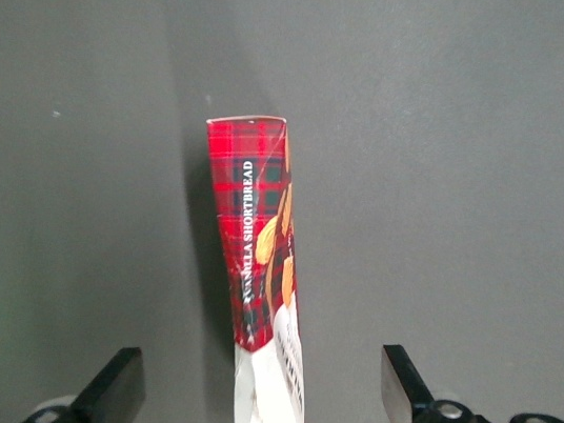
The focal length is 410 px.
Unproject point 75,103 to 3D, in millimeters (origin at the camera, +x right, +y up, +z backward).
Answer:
(-153, 80, -306)

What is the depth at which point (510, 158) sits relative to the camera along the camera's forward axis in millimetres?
318

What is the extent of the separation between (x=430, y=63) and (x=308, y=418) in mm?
300

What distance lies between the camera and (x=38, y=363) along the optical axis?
1.065ft

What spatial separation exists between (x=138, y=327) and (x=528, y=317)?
319 millimetres

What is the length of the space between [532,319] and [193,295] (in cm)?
28.0

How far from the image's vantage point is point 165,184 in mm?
313

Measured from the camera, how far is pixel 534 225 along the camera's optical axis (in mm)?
324

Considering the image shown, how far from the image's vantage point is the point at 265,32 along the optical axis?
30.4cm

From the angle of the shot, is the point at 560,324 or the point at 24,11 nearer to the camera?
the point at 24,11

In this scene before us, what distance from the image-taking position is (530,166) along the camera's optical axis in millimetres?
319

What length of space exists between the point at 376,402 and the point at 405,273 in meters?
0.112

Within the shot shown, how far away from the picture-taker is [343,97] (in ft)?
1.017

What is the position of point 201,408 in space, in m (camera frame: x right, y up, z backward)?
(-0.066, -0.162, -0.332)

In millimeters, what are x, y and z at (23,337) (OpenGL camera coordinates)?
(-204, -100, -322)

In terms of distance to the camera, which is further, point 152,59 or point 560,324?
point 560,324

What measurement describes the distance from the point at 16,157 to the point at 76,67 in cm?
8.1

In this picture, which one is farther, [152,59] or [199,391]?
[199,391]

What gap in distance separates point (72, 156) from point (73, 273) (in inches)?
3.54

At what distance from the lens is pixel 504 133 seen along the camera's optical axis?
31.6 cm

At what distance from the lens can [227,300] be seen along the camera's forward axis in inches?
12.73
